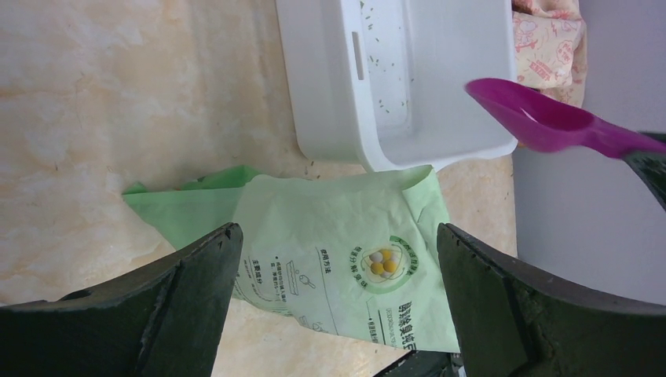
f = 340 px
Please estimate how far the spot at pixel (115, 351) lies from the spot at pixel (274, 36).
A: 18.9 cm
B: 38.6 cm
B
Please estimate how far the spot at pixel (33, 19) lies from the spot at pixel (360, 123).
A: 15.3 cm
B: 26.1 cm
B
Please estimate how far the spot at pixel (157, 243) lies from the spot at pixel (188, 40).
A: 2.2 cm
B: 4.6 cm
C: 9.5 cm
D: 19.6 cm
D
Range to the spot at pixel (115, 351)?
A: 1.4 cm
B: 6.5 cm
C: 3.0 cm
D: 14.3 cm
B
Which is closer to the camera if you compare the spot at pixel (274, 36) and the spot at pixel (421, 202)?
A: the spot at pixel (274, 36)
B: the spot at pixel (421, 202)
B
